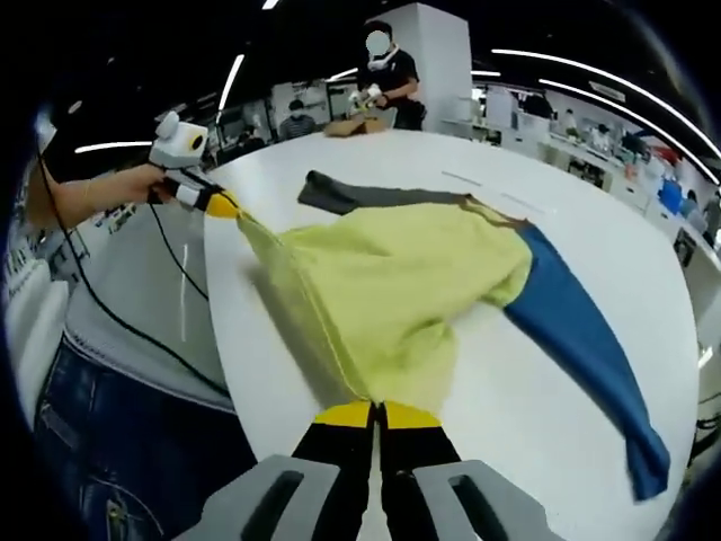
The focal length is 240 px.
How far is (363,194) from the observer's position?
1.462ft

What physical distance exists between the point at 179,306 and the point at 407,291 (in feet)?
0.937

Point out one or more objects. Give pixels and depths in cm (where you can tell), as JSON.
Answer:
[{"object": "blue sleeve", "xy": [586, 338]}, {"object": "black cable", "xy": [165, 347]}, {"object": "white table", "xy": [518, 440], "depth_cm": 12.2}, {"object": "thin line marking", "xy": [480, 185], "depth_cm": 46.9}, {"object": "dark grey sleeve", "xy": [361, 197], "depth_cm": 43.1}]

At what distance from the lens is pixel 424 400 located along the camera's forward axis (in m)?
0.160

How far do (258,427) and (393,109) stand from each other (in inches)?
70.21

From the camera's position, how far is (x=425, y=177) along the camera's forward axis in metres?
0.515

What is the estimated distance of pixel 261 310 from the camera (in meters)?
0.245

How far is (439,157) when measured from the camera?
2.176 ft

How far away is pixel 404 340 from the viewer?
0.196 meters

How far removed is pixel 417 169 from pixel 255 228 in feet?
1.591

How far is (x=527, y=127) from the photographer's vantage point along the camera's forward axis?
152.0cm

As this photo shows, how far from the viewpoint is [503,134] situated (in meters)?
1.750

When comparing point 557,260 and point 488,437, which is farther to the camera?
point 557,260

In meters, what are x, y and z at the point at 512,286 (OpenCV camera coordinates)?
(0.154, -0.002, 0.232)

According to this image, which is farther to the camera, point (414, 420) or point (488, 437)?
point (488, 437)

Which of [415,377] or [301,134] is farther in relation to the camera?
[301,134]

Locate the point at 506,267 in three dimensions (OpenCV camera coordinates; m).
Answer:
(0.154, -0.024, 0.243)

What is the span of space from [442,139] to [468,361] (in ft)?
3.652
